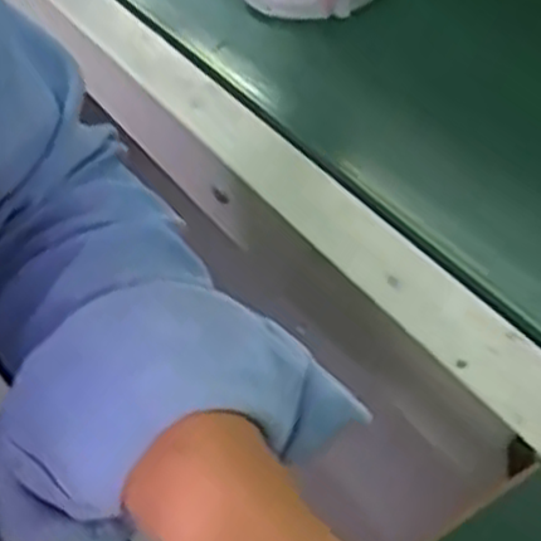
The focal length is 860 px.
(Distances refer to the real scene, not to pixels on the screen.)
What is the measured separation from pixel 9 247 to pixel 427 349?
18.3 centimetres

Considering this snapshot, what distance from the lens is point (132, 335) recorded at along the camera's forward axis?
0.297 meters

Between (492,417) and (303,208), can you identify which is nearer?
(492,417)

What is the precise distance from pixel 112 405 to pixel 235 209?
223mm

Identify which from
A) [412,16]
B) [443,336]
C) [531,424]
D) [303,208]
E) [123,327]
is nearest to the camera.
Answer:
[123,327]

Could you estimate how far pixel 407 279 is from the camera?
0.407m

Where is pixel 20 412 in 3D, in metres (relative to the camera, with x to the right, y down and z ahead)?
(-0.089, 0.051, 0.307)

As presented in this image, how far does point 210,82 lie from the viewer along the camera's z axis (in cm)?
55.3

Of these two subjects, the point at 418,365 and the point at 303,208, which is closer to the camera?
the point at 418,365

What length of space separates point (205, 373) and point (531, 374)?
6.01 inches

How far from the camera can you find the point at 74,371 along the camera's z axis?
303 millimetres

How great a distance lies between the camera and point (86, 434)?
0.303 meters

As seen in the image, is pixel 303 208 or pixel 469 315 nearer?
pixel 469 315

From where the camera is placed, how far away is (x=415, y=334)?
15.17 inches

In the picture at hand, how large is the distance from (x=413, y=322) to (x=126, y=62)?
276mm

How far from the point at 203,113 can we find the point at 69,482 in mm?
277

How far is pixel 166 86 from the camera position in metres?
0.548

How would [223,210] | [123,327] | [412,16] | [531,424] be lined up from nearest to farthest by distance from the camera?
[123,327]
[531,424]
[223,210]
[412,16]

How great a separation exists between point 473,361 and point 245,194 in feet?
0.554

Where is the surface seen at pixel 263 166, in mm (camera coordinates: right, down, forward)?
(-4, -57, 478)

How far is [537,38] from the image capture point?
83.0cm

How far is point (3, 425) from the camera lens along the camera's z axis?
308 mm

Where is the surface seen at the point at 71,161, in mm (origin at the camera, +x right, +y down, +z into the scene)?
(-80, -44, 347)
